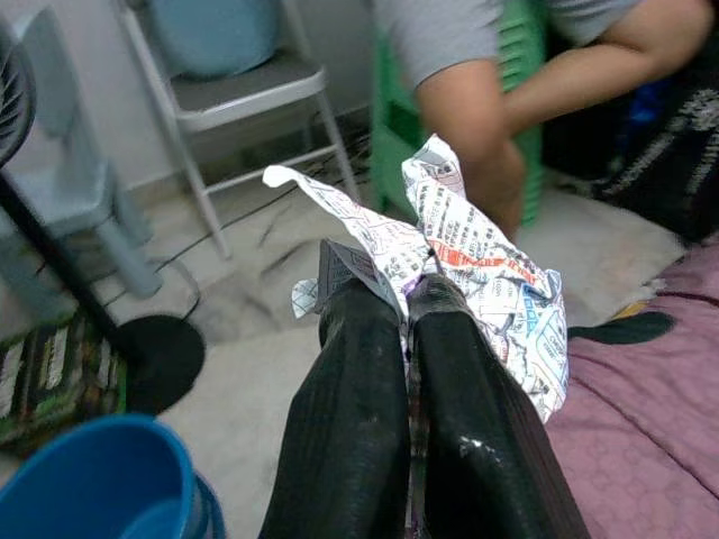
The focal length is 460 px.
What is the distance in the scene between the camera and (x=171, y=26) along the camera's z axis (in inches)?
42.16

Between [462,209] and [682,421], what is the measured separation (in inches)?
15.76

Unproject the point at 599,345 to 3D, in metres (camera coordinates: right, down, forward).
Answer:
(0.254, 0.084, 0.473)

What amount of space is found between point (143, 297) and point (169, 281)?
0.241ft

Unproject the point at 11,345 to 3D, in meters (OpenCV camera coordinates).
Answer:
(-0.690, 0.157, 0.891)

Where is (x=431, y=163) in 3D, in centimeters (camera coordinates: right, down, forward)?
(2.1, -3.0, 13.1)

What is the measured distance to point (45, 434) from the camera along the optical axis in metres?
0.81

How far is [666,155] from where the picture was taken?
3.293ft

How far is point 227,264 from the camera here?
1197 mm

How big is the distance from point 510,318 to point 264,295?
101.9 centimetres

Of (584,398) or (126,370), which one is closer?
(584,398)

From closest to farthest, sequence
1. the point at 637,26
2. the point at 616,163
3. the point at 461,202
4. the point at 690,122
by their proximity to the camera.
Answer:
the point at 461,202 < the point at 637,26 < the point at 690,122 < the point at 616,163

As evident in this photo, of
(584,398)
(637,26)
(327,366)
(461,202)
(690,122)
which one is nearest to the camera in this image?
(327,366)

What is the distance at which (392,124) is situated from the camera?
105.8 cm

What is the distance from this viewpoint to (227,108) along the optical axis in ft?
3.31

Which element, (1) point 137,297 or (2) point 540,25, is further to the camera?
(1) point 137,297

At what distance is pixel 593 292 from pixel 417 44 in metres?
0.65

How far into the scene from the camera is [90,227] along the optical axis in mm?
1014

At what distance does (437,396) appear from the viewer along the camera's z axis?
6.2 cm

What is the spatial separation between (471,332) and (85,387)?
0.93 m

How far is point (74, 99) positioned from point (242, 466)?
90.0 cm

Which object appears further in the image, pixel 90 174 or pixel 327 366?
pixel 90 174

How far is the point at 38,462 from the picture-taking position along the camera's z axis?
623 millimetres
